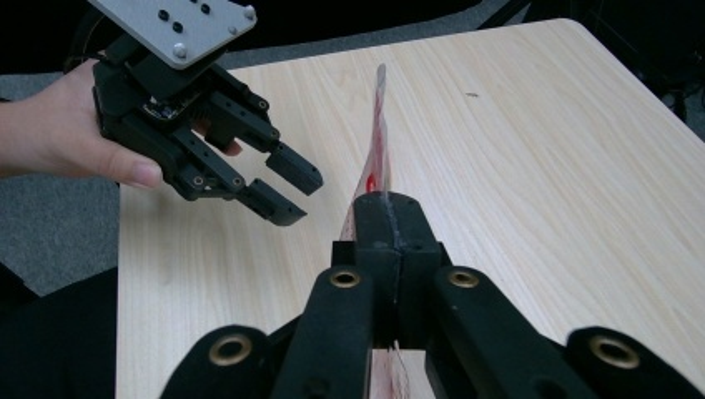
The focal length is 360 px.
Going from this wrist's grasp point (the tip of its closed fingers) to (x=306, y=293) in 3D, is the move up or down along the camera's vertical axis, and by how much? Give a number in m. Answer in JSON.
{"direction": "down", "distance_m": 0.068}

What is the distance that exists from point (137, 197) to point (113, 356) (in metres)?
0.14

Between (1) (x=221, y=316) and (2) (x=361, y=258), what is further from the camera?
(1) (x=221, y=316)

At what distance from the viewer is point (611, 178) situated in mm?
357

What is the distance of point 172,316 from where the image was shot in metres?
0.27

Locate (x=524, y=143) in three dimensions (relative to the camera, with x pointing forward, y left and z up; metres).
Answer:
(0.376, -0.180, 0.058)

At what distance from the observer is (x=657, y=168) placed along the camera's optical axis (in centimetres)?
36.6

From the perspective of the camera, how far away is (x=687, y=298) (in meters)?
0.30

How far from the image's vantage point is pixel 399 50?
44.6 centimetres

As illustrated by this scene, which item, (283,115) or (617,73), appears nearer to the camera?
(283,115)

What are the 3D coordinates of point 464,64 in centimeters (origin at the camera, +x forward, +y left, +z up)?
(43.8, -13.7, 16.4)

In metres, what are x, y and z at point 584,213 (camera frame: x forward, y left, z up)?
(0.335, -0.217, -0.013)

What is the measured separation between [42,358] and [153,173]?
0.24 metres

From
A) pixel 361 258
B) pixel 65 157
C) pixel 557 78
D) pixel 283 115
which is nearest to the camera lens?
pixel 361 258

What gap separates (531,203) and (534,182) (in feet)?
0.09

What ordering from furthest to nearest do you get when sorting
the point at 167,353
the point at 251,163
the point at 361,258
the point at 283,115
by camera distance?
the point at 283,115 → the point at 251,163 → the point at 167,353 → the point at 361,258

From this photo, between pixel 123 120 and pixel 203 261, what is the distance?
13.6cm

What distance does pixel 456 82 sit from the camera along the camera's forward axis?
420mm

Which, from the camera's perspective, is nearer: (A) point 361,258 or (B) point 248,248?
(A) point 361,258

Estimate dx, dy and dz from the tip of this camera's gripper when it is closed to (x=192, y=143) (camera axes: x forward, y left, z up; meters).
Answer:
(0.106, 0.106, 0.040)

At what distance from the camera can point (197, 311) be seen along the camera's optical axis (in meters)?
0.28

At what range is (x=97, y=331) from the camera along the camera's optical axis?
330 millimetres

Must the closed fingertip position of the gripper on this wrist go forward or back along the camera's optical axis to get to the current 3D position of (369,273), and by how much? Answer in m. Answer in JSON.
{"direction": "back", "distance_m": 0.032}

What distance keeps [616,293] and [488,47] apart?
318mm

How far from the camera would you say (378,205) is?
10.5 cm

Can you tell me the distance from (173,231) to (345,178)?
15.8 centimetres

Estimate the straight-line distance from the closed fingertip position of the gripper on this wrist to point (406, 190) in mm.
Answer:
232
